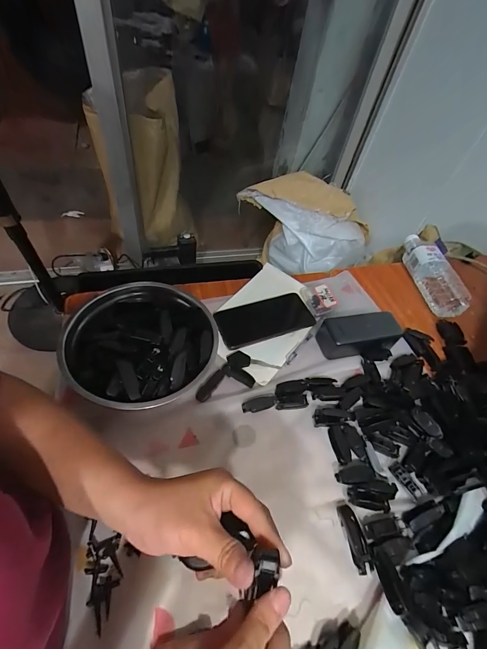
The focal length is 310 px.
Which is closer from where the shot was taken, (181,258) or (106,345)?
(106,345)

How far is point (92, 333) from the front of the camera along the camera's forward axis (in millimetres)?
419

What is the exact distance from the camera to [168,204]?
125.6 cm

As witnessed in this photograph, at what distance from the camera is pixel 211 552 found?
210 millimetres

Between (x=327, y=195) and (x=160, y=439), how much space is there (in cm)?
99.0

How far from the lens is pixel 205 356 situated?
0.414 meters

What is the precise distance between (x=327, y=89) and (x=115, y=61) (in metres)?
0.681

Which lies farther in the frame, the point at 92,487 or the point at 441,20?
the point at 441,20

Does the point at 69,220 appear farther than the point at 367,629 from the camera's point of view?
Yes

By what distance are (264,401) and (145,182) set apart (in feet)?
3.931

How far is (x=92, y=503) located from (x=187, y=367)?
0.619 feet

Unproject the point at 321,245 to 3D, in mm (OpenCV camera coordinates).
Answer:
(277, -278, 1083)

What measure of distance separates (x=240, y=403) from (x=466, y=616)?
32.4 cm

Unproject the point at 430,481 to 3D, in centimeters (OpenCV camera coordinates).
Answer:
(24.3, 20.4, 39.9)

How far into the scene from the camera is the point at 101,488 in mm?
244

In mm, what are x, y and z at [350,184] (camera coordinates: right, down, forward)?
(424, -553, 1217)

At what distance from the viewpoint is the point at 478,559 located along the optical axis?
1.096 feet

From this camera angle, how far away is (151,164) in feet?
3.955

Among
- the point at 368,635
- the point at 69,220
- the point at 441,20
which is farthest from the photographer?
the point at 69,220

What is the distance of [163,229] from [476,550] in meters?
1.304

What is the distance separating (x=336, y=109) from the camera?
1078 millimetres

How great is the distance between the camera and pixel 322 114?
111.0 centimetres

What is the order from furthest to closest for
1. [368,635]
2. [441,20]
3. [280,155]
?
[280,155] > [441,20] > [368,635]
